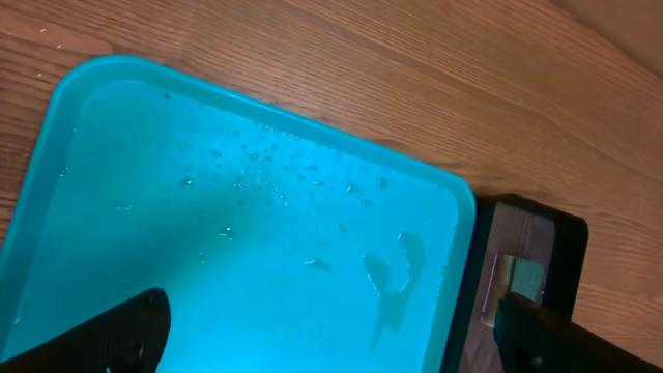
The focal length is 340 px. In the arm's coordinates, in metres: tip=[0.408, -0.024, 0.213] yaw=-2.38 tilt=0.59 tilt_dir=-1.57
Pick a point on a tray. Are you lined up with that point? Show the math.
Tray: at (201, 196)
Going straight down, the gripper lands at: (226, 216)
Gap right in the image ≈ -0.021 m
Gap up in the image ≈ 0.017 m
Image right, in the arm's axes = (cos(yaw), sin(yaw)) = (cos(-2.38), sin(-2.38)) = (-0.724, -0.690)
Image up, in the arm's axes = (-sin(yaw), cos(yaw)) = (0.690, -0.724)
Move = gap right * image right + gap up * image up = -0.021 * (-0.724, -0.690) + 0.017 * (0.690, -0.724) = (0.027, 0.002) m
Goal = tip + move = (0.408, -0.024) + (0.027, 0.002) = (0.435, -0.022) m
Distance to move = sqrt(0.027^2 + 0.002^2) = 0.027 m
Lined up (within 0.02 m)? 0.027 >= 0.02, so no
